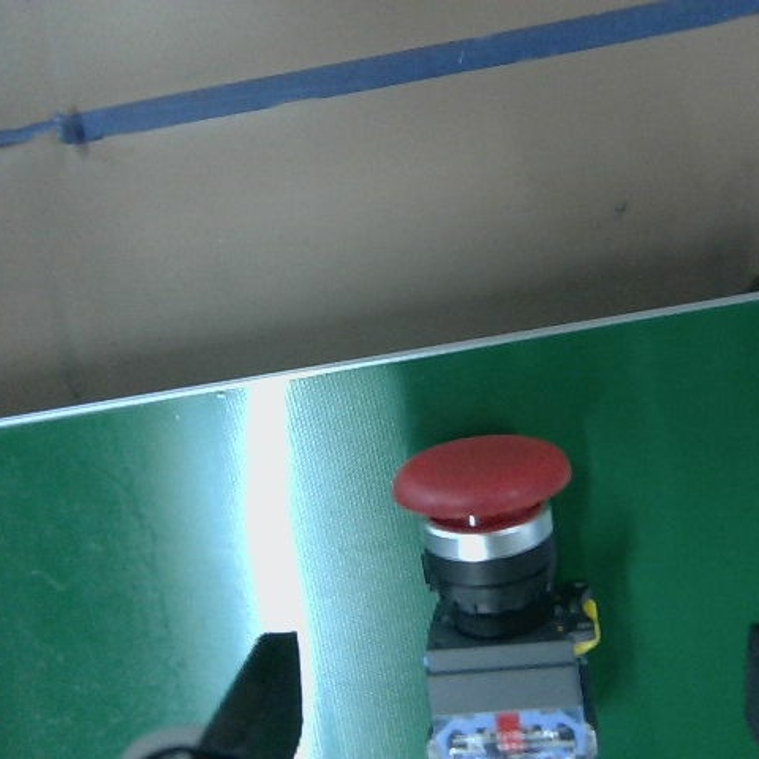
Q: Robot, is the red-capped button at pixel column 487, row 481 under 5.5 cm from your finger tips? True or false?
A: True
